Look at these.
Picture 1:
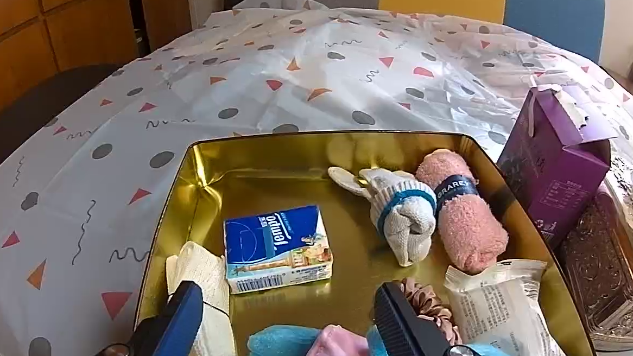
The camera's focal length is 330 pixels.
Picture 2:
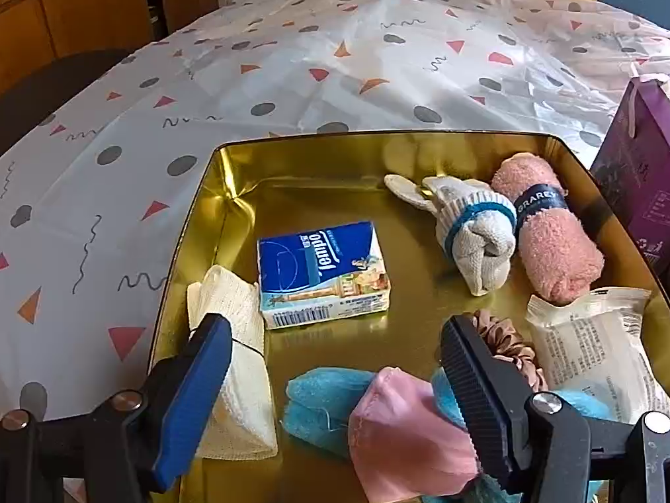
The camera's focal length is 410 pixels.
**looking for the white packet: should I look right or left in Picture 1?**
Right

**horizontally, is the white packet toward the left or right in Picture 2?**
Right

